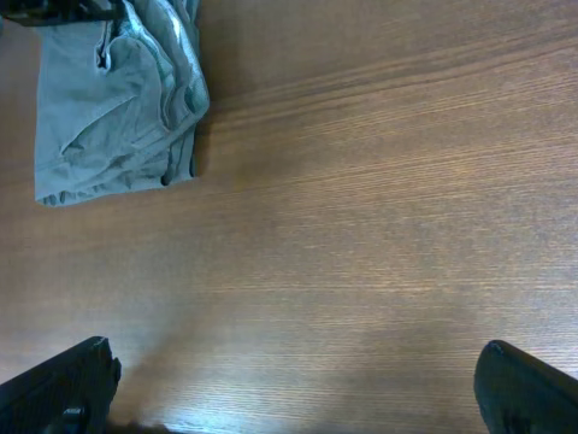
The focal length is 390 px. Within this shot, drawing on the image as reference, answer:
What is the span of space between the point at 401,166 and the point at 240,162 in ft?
0.56

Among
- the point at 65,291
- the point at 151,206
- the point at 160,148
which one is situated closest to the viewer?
the point at 160,148

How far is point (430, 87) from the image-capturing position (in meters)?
0.34

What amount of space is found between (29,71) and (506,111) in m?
0.66

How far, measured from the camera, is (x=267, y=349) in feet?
1.25

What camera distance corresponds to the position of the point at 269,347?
1.247 feet

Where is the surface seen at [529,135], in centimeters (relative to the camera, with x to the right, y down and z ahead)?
(19.2, -6.5, 30.7)

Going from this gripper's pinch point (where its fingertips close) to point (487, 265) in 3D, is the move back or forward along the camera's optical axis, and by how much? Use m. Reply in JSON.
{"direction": "forward", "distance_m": 0.214}

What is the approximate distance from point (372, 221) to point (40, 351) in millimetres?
470

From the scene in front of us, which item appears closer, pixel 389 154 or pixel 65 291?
pixel 389 154

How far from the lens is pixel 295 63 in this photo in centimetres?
40.6

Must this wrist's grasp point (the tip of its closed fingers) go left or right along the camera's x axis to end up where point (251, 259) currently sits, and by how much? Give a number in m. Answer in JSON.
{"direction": "left", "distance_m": 0.040}

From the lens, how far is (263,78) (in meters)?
0.42

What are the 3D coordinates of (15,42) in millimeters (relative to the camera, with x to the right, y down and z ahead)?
(-442, -281, 631)

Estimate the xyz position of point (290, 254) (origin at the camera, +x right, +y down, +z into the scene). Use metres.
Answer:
(0.002, 0.037, 0.382)

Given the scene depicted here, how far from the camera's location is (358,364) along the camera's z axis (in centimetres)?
34.2

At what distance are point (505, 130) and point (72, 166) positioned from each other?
1.502 ft

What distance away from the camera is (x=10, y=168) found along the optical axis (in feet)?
1.95

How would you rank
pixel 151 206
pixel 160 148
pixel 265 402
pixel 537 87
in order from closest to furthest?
pixel 537 87 → pixel 265 402 → pixel 160 148 → pixel 151 206

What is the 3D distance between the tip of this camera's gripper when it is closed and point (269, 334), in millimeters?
299

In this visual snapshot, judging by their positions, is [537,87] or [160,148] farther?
[160,148]

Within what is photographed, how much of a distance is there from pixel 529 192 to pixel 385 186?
11.3 cm

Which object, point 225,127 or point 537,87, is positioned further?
point 225,127

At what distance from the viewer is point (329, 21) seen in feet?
1.30

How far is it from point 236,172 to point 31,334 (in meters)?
0.37

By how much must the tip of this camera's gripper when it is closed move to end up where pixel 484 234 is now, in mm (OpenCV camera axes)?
(157, -20, 217)

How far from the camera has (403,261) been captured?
336mm
